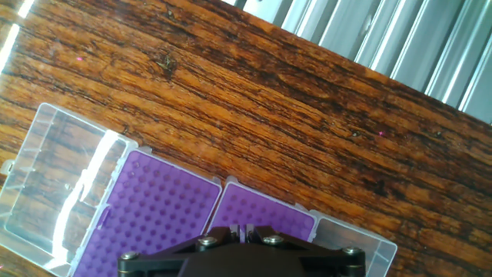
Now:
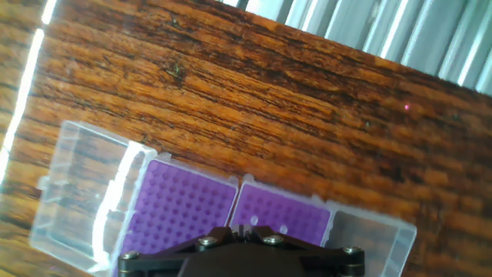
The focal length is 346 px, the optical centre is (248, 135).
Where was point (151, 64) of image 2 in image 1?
[141, 53]
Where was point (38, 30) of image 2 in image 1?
[22, 7]
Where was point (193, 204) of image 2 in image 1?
[172, 201]
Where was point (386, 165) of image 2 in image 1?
[370, 177]
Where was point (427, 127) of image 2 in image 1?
[411, 142]
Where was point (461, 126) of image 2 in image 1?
[444, 144]
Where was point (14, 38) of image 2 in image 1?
out of view
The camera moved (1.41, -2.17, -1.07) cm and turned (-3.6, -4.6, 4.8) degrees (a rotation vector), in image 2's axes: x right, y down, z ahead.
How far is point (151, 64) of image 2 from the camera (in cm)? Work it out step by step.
Match in image 1: (141, 53)
Lens distortion: small
With the camera's turn undone = (141, 53) rotated by (3.6, 4.6, -4.8) degrees = (162, 40)
Shift in y = 40 − 64 = -24 px
Pixels from centre = 40 − 135 = -95 px
Depth = (focal length × move down − pixels from centre × move ahead) ÷ shift = (346 × (-2.17) − (-95) × (-1.07)) ÷ (-24) = (-750.82 − 101.65) ÷ (-24) = -852.47 ÷ (-24) = 35.5 cm
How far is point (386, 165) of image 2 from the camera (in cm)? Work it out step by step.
Match in image 1: (370, 177)
Lens distortion: small
With the camera's turn undone = (370, 177) rotated by (3.6, 4.6, -4.8) degrees = (404, 144)
Shift in y = 144 − 165 = -21 px
Pixels from centre = 144 − 135 = 9 px
Depth = (focal length × move down − pixels from centre × move ahead) ÷ shift = (346 × (-2.17) − 9 × (-1.07)) ÷ (-21) = (-750.82 − (-9.63)) ÷ (-21) = -741.19 ÷ (-21) = 35.3 cm
